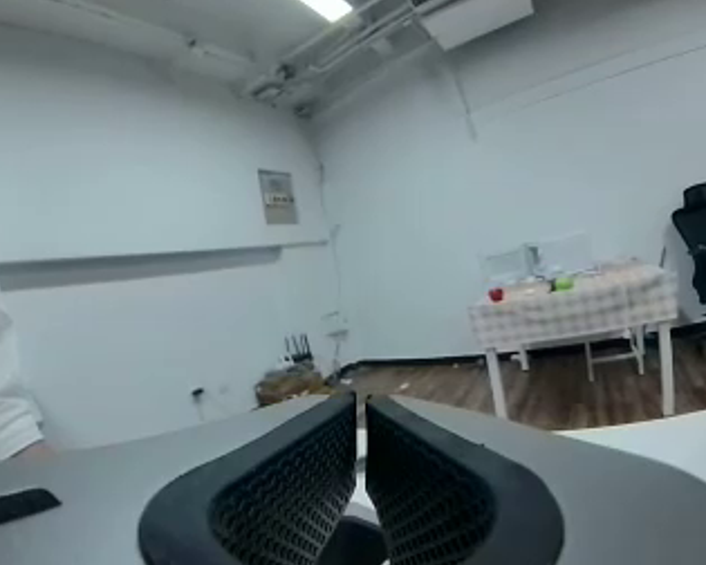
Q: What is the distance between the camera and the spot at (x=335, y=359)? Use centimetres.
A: I'd say 359 centimetres.
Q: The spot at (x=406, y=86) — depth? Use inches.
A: Somewhere near 115 inches.
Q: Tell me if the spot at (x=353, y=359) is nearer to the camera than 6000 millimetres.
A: yes
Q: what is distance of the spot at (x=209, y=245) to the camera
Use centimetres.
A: 254 centimetres, roughly.
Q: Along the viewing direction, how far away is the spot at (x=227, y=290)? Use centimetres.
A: About 271 centimetres.
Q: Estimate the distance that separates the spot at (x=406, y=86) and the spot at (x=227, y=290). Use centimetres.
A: Just about 252 centimetres.
